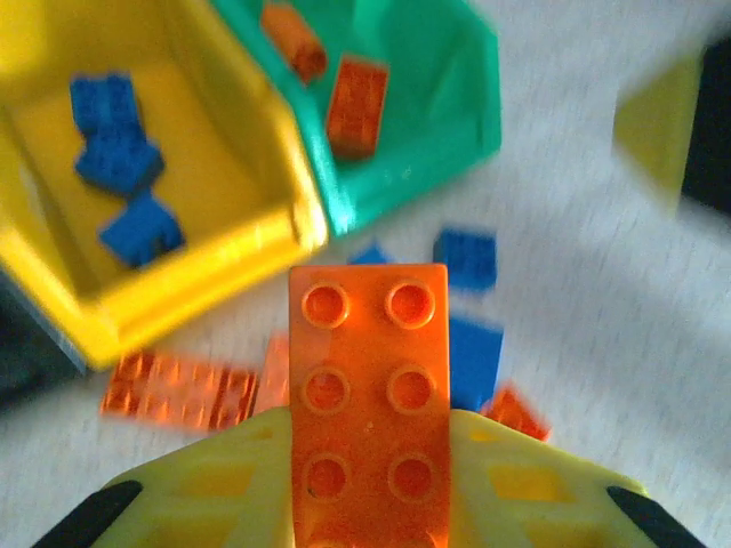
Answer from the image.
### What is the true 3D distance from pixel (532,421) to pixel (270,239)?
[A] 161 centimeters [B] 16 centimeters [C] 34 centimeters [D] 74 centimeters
B

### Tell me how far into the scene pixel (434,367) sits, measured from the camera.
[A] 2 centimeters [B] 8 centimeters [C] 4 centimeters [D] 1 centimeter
B

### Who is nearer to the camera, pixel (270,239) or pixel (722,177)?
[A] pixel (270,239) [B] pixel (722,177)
B

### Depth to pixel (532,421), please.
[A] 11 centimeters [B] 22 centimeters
B

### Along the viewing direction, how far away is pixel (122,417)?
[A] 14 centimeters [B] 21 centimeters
B

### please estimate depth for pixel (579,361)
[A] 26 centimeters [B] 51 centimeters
A

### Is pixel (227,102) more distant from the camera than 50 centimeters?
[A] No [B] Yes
A

